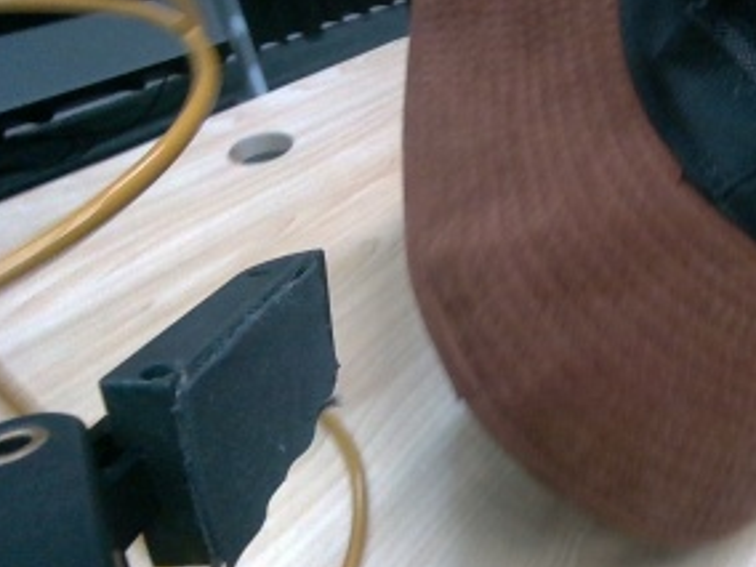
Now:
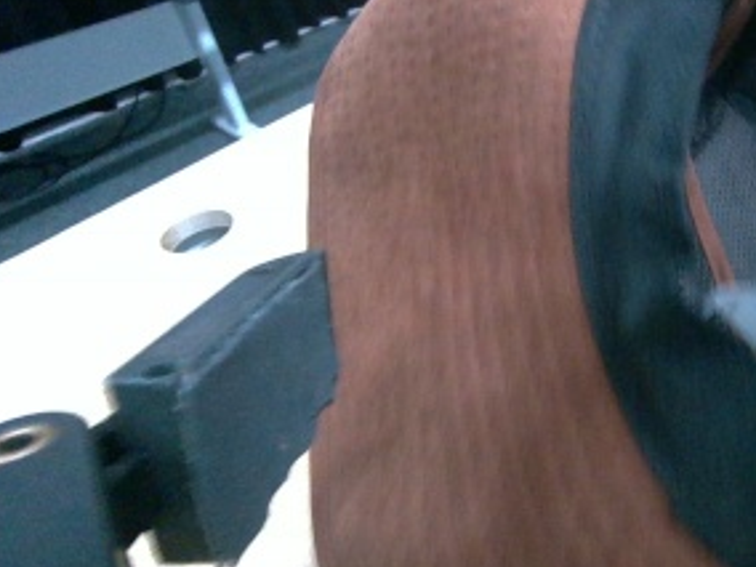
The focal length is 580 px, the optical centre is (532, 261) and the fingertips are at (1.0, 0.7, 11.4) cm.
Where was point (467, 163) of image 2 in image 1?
out of view
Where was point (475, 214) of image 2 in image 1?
[545, 29]
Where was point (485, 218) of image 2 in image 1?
[553, 29]
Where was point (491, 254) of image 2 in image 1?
[556, 53]
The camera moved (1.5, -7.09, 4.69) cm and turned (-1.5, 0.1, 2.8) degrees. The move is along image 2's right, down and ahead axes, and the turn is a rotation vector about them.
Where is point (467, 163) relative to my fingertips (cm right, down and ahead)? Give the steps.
Match in image 1: out of view, so can't triangulate
Depth by eye ≈ 13.7 cm
Right of the camera = (x − centre x) × depth / focal length = (467 − 532) × 13.7 / 580 = -1.5 cm
Down from the camera = (y − centre y) × depth / focal length = (163 − 261) × 13.7 / 580 = -2.3 cm
From the fingertips = (right, down, depth) − fingertips = (-1.5, -2.3, 13.7) − (1.0, 0.7, 11.4) = (-2.5, -3.0, 2.3) cm
Between the fingers? no
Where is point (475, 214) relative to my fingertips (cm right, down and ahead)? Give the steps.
Match in image 1: (545, 29)
Lens distortion: small
Corrected for the turn = (545, 29) rotated by (1.5, -0.1, -2.8) degrees = (532, 11)
Shift in y = 11 − 214 = -203 px
Pixels from centre = 11 − 261 = -250 px
Depth = (focal length × move down − pixels from centre × move ahead) / shift = (580 × (-7.09) − (-250) × 4.69) / (-203) = (-4112.2 − (-1172.5)) / (-203) = -2939.7 / (-203) = 14.5 cm
Right of the camera = (x − centre x) × depth / focal length = (475 − 532) × 14.5 / 580 = -1.4 cm
Down from the camera = (y − centre y) × depth / focal length = (214 − 261) × 14.5 / 580 = -1.2 cm
From the fingertips = (right, down, depth) − fingertips = (-1.4, -1.2, 14.5) − (1.0, 0.7, 11.4) = (-2.4, -1.9, 3.1) cm
Between the fingers? no
